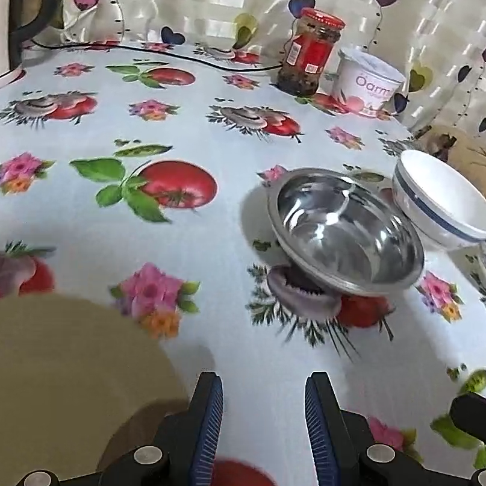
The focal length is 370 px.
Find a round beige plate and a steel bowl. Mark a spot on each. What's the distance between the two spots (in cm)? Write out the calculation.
Round beige plate: at (31, 382), depth: about 15.3 cm
Steel bowl: at (332, 224), depth: about 30.3 cm
Gap in the image plane: about 19.9 cm
Depth gap = 30.3 - 15.3 = 15.0 cm
Distance = sqrt(gap in the image plane^2 + depth gap^2) = sqrt(19.9^2 + 15.0^2) = 24.9 cm
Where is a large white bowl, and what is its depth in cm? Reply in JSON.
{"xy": [449, 197], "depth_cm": 33.4}
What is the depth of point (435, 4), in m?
0.427
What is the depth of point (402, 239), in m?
0.286
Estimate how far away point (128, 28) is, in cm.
46.0
